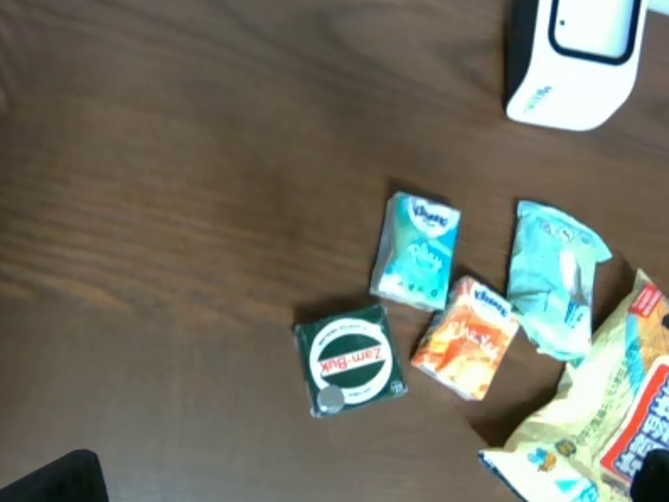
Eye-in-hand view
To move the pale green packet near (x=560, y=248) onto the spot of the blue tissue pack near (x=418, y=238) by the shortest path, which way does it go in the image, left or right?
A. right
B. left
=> B. left
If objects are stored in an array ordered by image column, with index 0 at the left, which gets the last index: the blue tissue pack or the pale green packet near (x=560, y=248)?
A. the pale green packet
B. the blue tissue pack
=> A. the pale green packet
